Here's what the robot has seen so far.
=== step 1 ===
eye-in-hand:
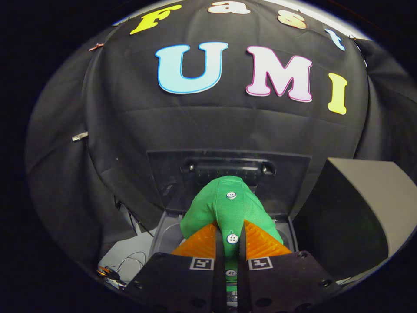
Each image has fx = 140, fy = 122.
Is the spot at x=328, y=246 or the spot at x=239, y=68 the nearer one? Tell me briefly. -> The spot at x=328, y=246, it seems.
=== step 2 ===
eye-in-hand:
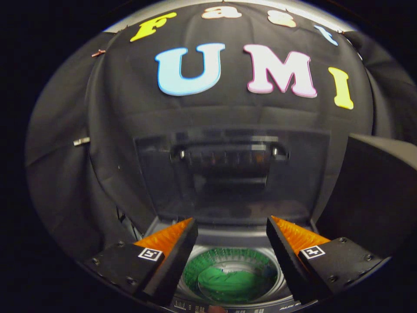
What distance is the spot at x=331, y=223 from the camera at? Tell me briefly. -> The camera is 18.3 centimeters from the spot at x=331, y=223.
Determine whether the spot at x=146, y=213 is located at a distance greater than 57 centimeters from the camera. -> Yep
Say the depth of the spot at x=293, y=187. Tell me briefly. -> 22.4 centimeters, roughly.
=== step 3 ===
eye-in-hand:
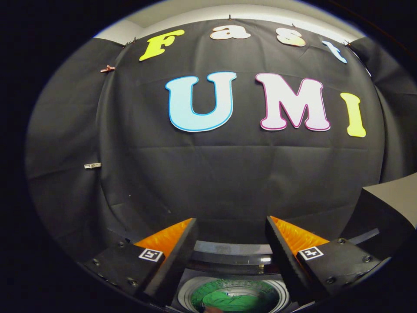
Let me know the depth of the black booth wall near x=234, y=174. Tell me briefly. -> 57.9 centimeters or so.
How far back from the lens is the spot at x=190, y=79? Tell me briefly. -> That's 56.3 centimeters.
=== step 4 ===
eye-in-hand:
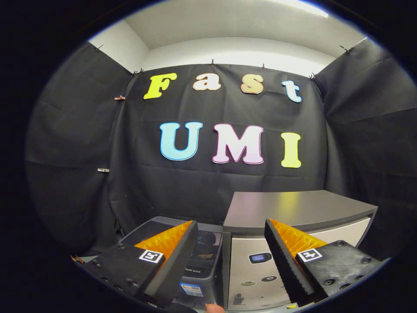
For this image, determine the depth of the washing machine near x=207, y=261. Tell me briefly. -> Roughly 34.3 centimeters.
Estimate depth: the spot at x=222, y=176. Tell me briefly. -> It's 95.2 centimeters away.
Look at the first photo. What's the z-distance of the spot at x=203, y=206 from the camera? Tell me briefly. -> It's 14.0 centimeters away.
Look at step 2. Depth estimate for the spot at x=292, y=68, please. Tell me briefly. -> The spot at x=292, y=68 sits about 45.3 centimeters away.
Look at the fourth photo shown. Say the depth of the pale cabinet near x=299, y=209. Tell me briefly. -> Around 27.0 centimeters.
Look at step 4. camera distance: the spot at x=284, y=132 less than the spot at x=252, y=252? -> Nope
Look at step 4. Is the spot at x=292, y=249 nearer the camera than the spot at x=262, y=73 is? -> Yep
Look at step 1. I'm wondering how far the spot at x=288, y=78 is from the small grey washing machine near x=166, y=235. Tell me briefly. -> Close to 83.1 centimeters.
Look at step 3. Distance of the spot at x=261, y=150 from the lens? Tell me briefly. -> About 55.2 centimeters.
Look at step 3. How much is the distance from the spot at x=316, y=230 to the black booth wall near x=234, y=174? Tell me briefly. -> They're about 64.5 centimeters apart.
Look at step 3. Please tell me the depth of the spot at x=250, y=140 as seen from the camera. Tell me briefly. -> Around 55.4 centimeters.
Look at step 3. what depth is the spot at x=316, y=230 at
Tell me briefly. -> Close to 53.1 centimeters.
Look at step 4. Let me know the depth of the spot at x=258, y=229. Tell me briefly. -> Close to 20.7 centimeters.
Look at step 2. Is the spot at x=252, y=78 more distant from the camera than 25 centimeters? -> Yep
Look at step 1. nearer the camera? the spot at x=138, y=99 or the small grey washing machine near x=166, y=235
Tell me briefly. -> The small grey washing machine near x=166, y=235 is closest.
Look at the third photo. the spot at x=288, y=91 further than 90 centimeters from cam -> Nope
